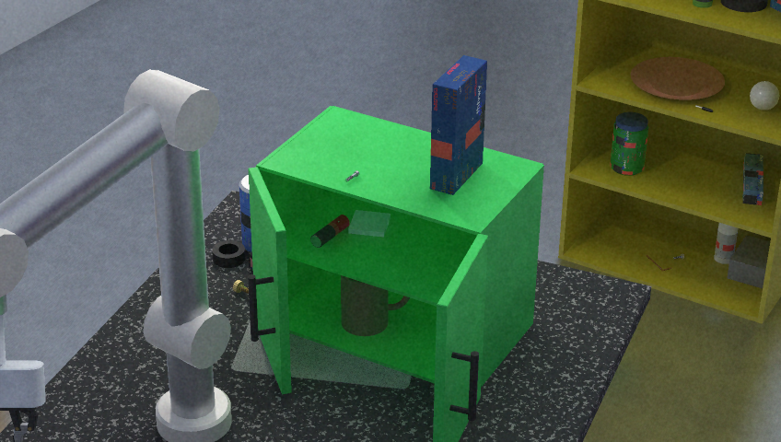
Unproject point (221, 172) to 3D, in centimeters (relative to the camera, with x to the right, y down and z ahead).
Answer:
(-49.7, -14.2, 462.9)

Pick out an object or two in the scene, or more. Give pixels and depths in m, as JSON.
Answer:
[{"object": "tile", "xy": [369, 223], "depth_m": 2.363}, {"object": "box", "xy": [458, 124], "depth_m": 2.132}]

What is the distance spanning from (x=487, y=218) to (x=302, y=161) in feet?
0.979

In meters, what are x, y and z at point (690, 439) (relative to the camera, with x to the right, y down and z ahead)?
(0.692, 0.505, 3.631)

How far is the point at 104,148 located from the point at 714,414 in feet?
7.260

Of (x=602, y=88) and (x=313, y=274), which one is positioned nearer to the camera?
(x=313, y=274)

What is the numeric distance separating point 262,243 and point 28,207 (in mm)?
465

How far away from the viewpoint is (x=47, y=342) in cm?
392.7

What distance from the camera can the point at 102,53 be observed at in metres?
5.279

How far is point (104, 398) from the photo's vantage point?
88.52 inches

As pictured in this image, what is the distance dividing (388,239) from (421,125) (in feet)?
8.401

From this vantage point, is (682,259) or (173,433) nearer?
(173,433)

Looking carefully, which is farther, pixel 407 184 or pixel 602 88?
pixel 602 88

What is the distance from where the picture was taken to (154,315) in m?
2.095

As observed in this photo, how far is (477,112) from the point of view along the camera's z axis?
7.174 ft

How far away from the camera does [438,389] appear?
2036mm

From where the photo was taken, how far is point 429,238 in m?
2.342

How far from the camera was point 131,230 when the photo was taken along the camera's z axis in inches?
171.70
